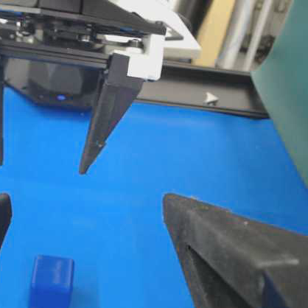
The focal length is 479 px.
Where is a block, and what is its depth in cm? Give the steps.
Pixel: (51, 284)
Endpoints: (31, 283), (72, 287)
Size in the image = sqrt((72 - 31)**2 + (287 - 283)**2) = 41 px
Real size ~ 3.7 cm
Depth = focal length * real size / size in the image = 479 * 3.7 / 41 = 43.2 cm
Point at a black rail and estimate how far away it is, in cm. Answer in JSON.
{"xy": [177, 93], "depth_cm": 86.2}
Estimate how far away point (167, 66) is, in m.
0.916
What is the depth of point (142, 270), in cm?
52.7
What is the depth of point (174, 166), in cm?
68.5
